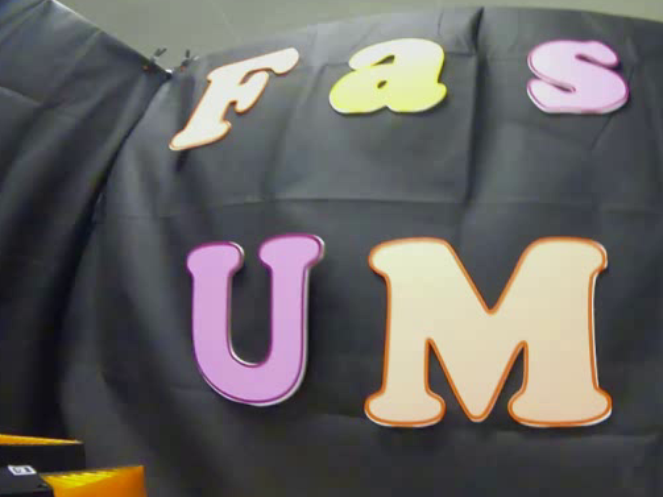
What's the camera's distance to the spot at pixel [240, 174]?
749 millimetres.
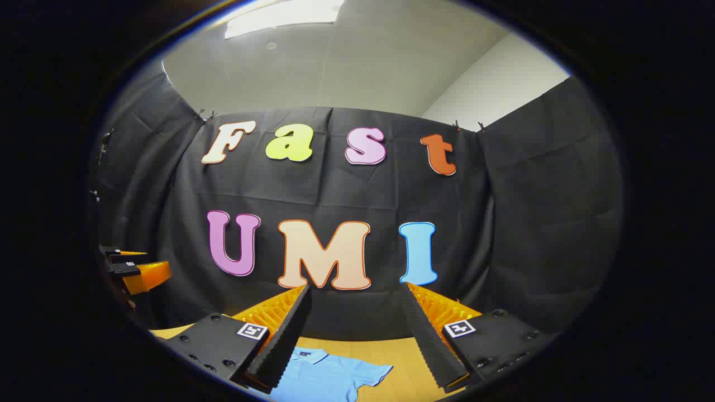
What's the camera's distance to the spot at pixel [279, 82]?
1499 millimetres.
